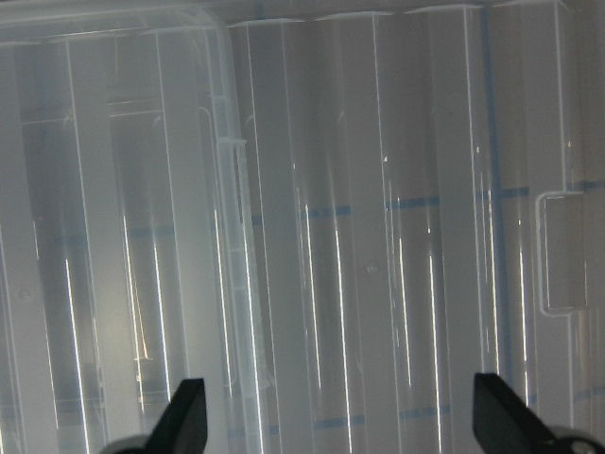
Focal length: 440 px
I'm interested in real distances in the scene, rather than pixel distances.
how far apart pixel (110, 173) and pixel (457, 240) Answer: roughly 38.8 centimeters
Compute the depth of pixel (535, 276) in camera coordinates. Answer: roughly 49.7 centimeters
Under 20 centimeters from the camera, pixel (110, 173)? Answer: no
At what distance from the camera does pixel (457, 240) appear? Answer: roughly 49.2 centimeters
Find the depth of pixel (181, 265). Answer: roughly 48.3 centimeters
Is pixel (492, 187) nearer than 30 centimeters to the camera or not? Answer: no
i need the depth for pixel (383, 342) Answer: roughly 49.7 centimeters
